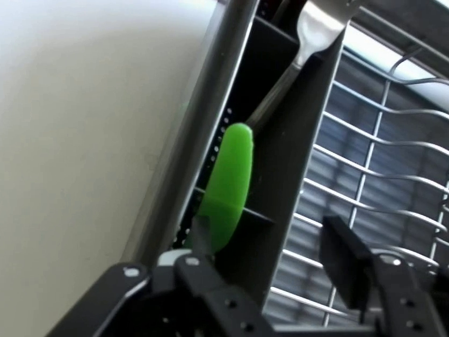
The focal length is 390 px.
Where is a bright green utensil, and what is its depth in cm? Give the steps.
Position in the image: (230, 172)
Opposite edges: (208, 181), (247, 194)
Size in the image = √((247 − 208)² + (194 − 181)²) = 41 px
Actual size ≈ 1.9 cm
Distance from the camera = focal length × actual size / size in the image = 390 × 1.9 / 41 = 18.1 cm
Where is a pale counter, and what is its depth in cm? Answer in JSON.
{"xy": [37, 135], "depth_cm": 30.7}
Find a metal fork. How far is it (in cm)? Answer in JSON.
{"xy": [318, 32], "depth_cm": 21.1}
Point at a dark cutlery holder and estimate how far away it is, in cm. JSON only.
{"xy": [279, 215], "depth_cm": 19.7}
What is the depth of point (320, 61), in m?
0.22
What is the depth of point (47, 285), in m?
0.30
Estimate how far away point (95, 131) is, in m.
0.32
